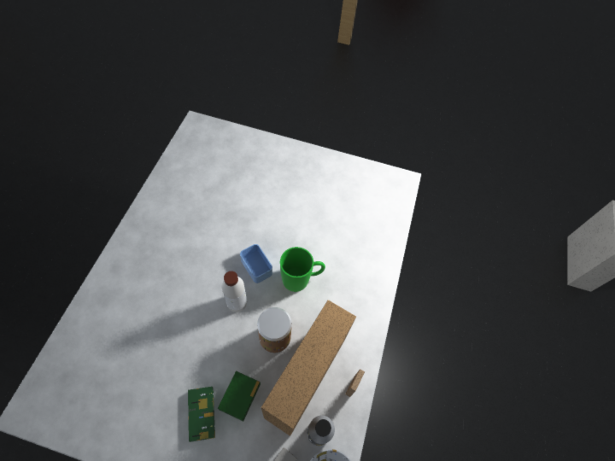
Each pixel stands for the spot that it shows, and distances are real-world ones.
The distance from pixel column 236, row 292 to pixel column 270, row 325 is 10.5 cm.
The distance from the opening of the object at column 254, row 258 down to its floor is 3.5 cm.
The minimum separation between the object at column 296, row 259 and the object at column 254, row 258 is 2.4 cm.
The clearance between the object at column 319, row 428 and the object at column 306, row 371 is 2.2 cm.
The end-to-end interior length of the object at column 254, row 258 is 7.9 cm.
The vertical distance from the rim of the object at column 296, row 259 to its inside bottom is 9.9 cm.
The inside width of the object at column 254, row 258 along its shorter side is 4.9 cm.
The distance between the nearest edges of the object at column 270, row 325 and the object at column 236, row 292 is 6.6 cm.
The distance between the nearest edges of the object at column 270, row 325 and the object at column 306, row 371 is 3.9 cm.
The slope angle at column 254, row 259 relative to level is 0°.
